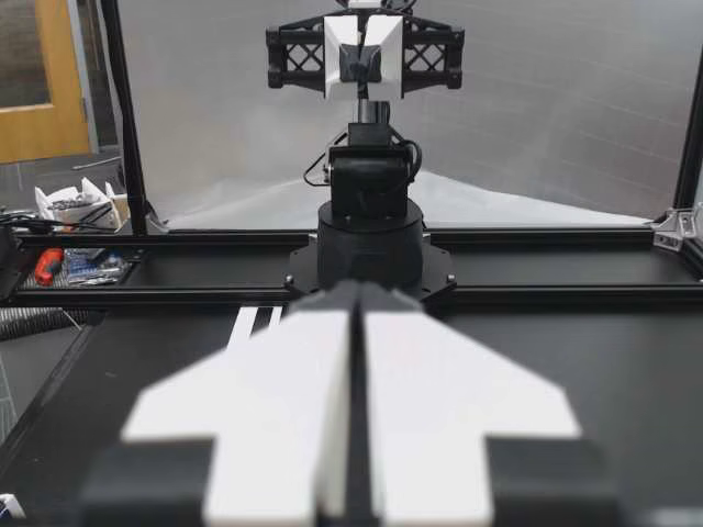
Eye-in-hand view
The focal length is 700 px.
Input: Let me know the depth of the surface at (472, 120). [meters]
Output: That's 1.019 m.
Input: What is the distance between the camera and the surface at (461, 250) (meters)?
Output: Somewhere near 0.909 m.
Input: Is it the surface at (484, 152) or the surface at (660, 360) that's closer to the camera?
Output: Looks like the surface at (660, 360).
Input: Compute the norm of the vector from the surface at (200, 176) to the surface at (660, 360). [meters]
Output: My estimate is 0.640 m.
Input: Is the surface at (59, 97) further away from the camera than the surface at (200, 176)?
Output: yes
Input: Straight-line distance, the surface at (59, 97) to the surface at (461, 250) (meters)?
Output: That's roughly 2.237 m.
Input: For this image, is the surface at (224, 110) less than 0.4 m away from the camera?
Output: no
